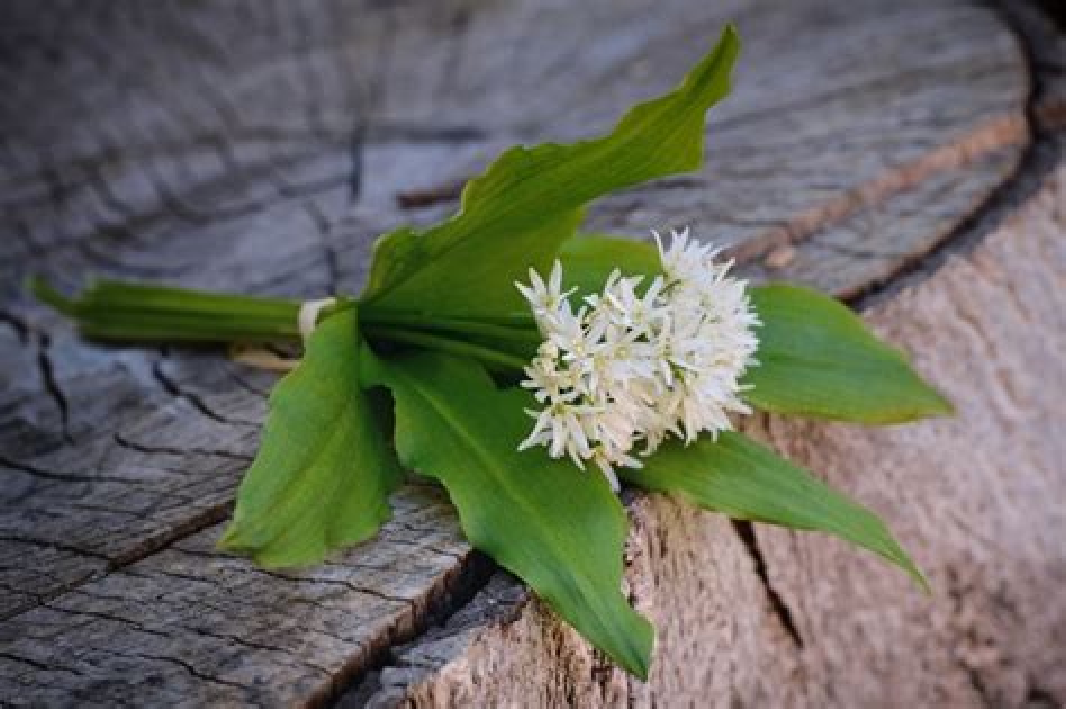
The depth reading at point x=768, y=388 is 534mm.
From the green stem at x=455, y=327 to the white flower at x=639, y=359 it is 64mm.
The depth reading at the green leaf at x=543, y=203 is 517mm.
